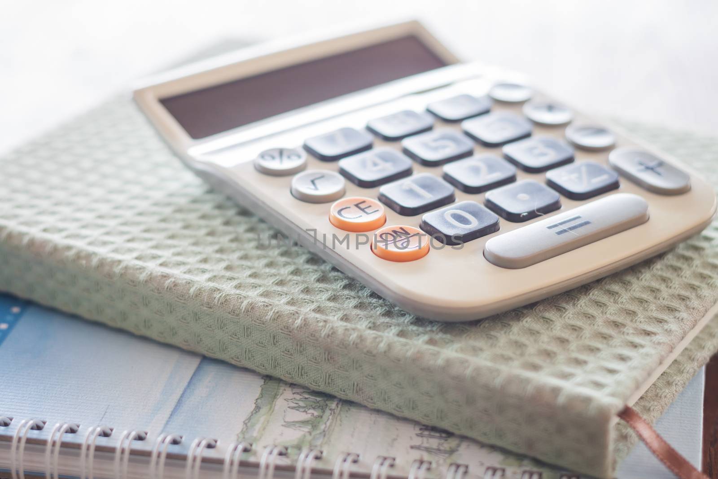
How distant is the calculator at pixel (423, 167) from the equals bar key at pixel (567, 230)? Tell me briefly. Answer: Approximately 0.048 m.
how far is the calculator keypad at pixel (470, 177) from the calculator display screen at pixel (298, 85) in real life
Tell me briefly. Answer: 0.075 m
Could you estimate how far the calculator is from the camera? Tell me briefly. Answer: 0.315 m, roughly.
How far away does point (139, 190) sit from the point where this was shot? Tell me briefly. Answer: 0.342 m, roughly.
